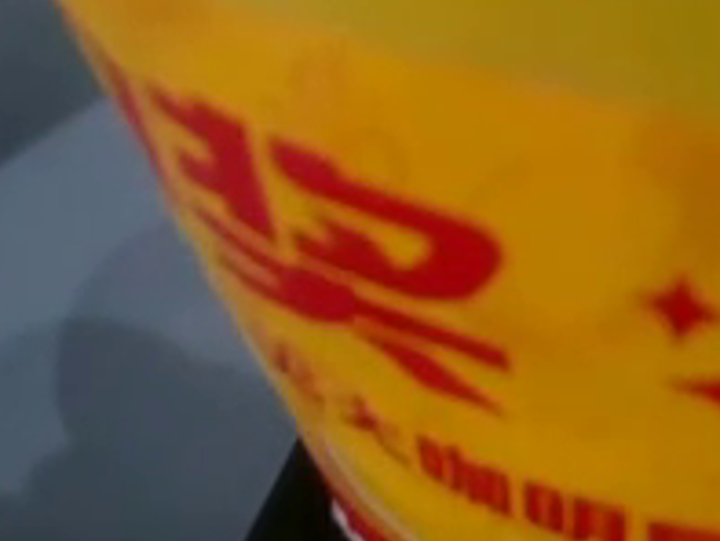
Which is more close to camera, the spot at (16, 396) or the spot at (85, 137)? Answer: spot at (16, 396)
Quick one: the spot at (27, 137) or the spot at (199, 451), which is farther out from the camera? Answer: spot at (27, 137)
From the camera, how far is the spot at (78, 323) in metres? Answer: 0.256
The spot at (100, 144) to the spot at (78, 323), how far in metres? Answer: 0.047
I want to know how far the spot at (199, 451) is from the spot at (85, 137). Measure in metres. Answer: 0.082
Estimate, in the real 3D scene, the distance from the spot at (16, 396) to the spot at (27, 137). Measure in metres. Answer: 0.065
